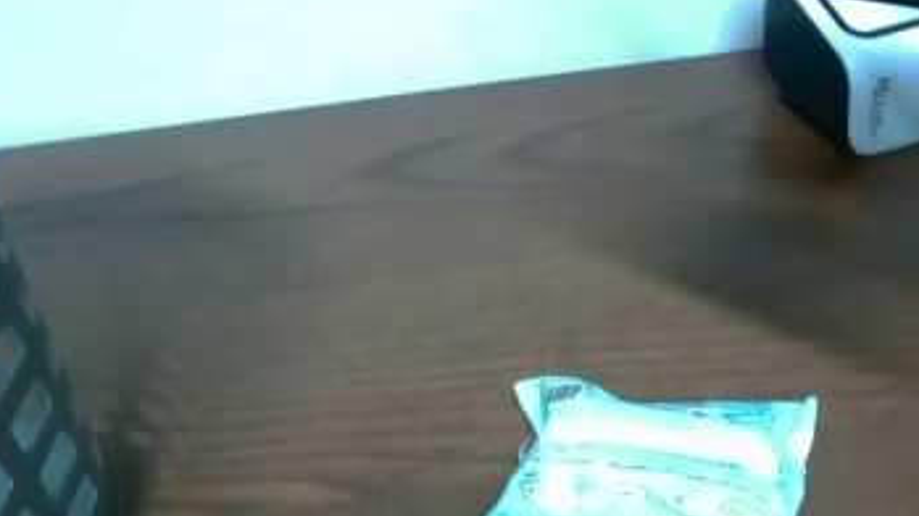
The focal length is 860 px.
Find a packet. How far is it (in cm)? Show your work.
Position in the image: (662, 477)
Endpoints: (523, 460), (804, 482)
Apparent size = √((804 - 523)² + (482 - 460)²) = 282 px
True size ≈ 10.8 cm
Depth = focal length · true size / apparent size = 860 · 10.8 / 282 = 32.9 cm
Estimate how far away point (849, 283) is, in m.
0.42
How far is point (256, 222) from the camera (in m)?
0.49
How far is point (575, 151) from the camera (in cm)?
51.9
